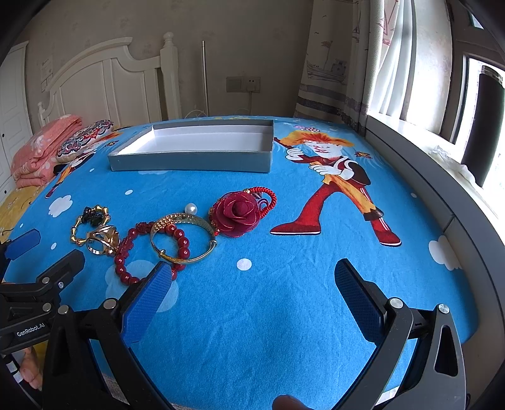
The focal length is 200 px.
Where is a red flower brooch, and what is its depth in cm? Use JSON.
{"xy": [237, 212], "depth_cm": 17.8}
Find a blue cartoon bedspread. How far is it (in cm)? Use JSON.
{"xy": [255, 323], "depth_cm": 12.3}
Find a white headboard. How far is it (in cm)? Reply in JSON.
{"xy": [125, 87], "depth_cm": 79.7}
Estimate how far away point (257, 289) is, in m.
0.145
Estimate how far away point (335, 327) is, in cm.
11.7
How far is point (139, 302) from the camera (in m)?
0.070
